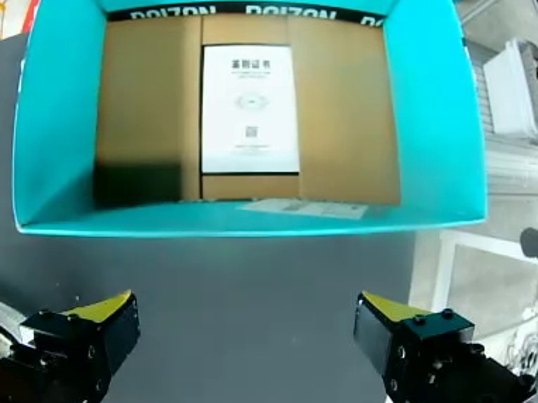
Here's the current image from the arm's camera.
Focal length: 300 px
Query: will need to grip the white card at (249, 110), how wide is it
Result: 11.3 cm
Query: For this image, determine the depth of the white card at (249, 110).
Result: 34.5 cm
